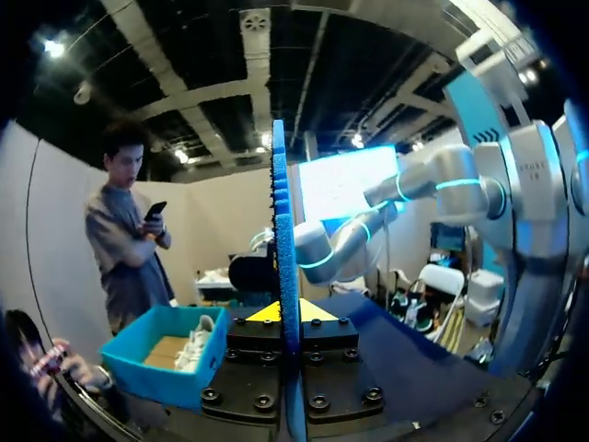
(1) Given the spot at pixel (170,90) and the spot at pixel (439,117), return the one closer to the camera.
Solution: The spot at pixel (170,90).
(2) How far is the spot at pixel (302,112) from me, looking through this camera?
Solution: It's about 4.27 metres away.
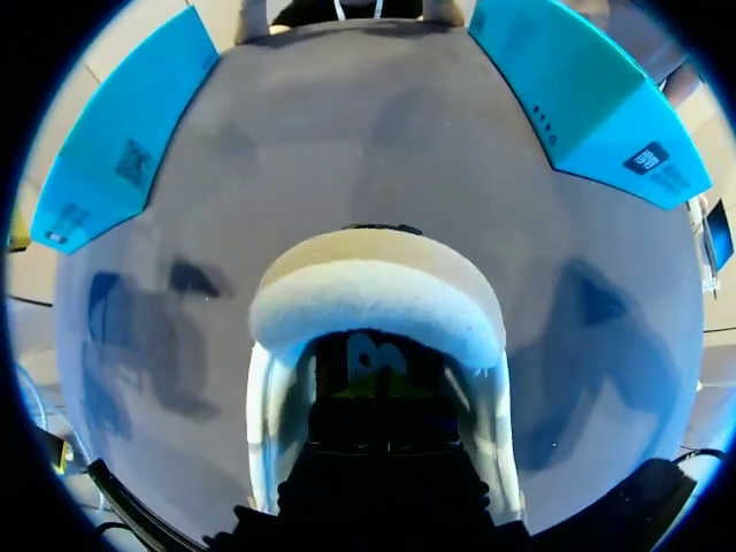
(3) How far is the spot at pixel (300,86) from me, looking through this camera?
Solution: It's about 0.17 metres away.
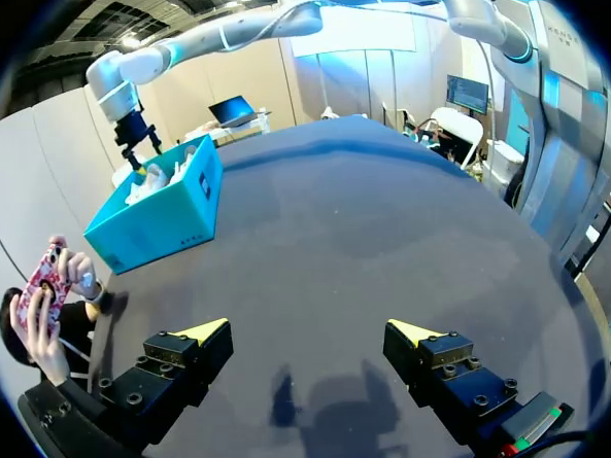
(4) How far is the spot at pixel (413,226) from me, looking through this camera?
Solution: It's about 0.35 metres away.
